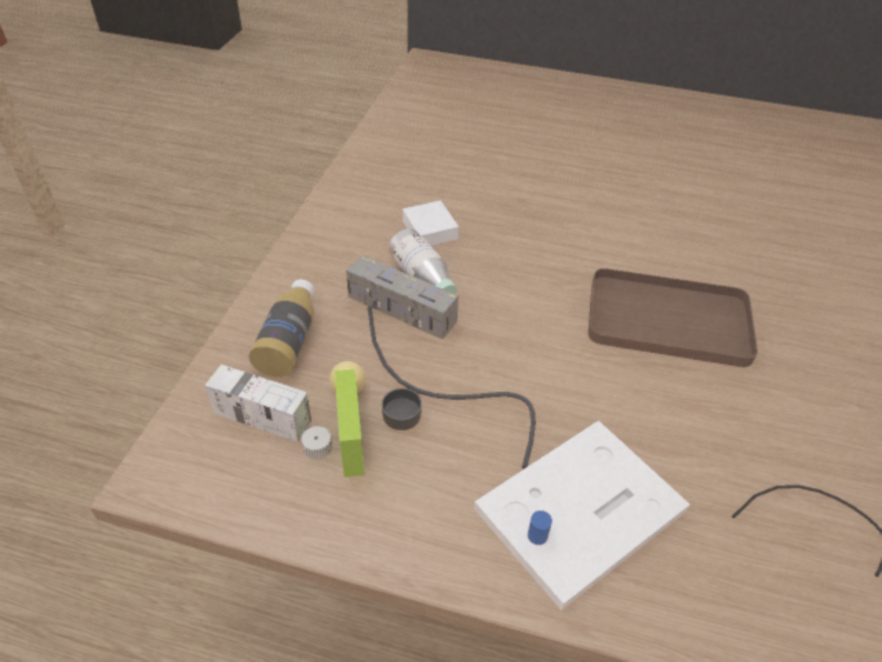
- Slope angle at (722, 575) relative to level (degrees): 0
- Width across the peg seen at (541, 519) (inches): 0.9
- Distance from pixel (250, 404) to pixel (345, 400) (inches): 4.4
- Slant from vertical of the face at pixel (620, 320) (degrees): 90
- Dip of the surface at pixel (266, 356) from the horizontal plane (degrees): 90
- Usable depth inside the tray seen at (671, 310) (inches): 0.6
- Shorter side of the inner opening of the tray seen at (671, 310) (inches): 5.2
